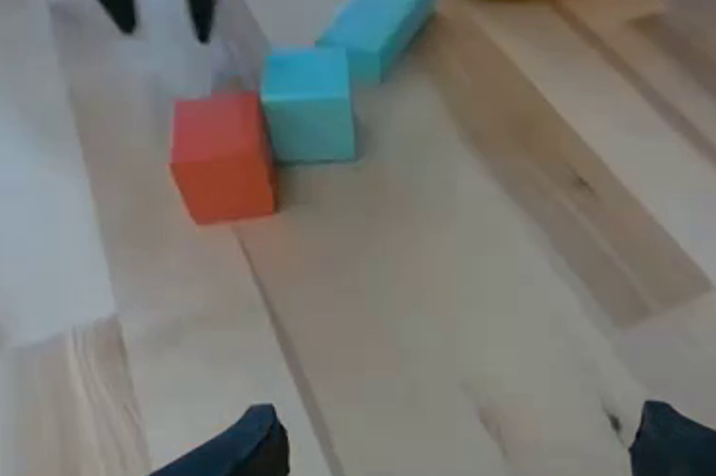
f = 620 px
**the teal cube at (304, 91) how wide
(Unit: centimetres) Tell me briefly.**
The width of the teal cube at (304, 91) is 3.0 centimetres.

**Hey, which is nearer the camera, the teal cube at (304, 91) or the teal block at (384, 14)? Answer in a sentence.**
Of the teal cube at (304, 91) and the teal block at (384, 14), nearest the camera position is the teal cube.

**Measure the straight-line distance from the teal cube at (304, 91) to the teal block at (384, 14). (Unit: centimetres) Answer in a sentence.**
The straight-line distance between the teal cube at (304, 91) and the teal block at (384, 14) is 7.6 centimetres.

